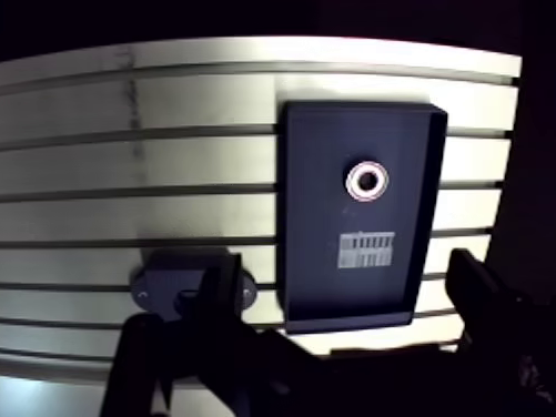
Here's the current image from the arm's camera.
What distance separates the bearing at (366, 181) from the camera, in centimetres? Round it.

approx. 35 centimetres

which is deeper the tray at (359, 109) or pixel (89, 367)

pixel (89, 367)

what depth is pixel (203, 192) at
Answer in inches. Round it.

approx. 14 inches

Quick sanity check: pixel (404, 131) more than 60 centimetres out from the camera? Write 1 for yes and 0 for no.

0

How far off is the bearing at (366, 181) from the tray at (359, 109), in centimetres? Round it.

approx. 7 centimetres

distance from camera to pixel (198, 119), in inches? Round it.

approx. 13 inches

